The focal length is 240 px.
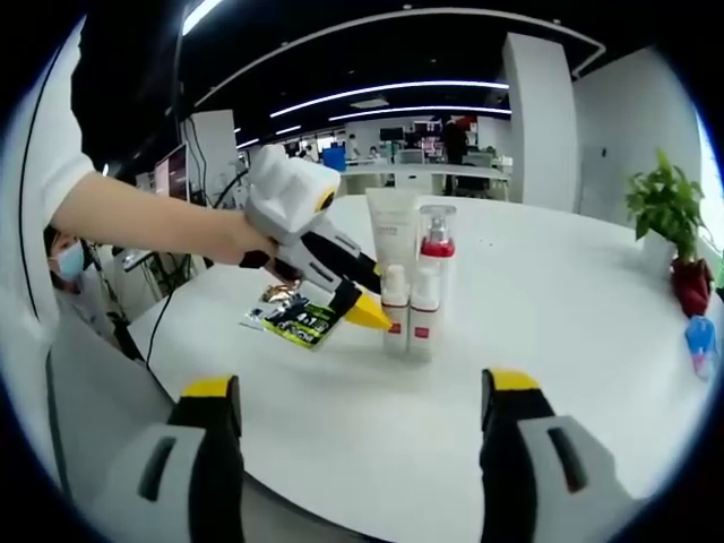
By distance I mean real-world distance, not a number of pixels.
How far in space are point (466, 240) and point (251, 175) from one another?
534 millimetres

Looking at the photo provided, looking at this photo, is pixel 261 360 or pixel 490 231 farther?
pixel 490 231

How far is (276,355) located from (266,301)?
5.67 inches

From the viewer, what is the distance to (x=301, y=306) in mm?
386

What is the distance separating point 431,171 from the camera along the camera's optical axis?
2.18 meters

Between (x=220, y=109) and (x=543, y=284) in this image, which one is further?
(x=220, y=109)

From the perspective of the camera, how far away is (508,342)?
26.1 centimetres

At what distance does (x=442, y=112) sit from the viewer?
15.312ft

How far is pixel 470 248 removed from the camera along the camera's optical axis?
1.712 feet

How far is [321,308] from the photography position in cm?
37.5

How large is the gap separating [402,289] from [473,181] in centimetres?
293.4

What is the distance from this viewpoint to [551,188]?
184.7 centimetres

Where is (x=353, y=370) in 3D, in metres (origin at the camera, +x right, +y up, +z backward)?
(-0.008, -0.119, -0.263)

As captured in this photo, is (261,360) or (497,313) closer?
(261,360)

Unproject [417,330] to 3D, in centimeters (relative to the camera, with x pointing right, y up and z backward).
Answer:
(6.0, -6.3, -23.7)

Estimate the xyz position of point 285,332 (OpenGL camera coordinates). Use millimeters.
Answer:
(-110, -92, -332)

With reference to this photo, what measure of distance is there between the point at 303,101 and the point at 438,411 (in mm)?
5627

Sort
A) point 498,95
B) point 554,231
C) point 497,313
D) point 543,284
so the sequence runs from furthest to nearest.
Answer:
point 498,95 > point 554,231 > point 543,284 > point 497,313

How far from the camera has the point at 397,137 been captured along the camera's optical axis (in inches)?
181.30

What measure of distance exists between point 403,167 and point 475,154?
128.4 centimetres

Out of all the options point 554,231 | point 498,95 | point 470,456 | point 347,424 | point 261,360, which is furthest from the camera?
point 498,95

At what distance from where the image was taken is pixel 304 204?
0.599 ft

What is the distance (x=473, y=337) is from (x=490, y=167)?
11.290 ft
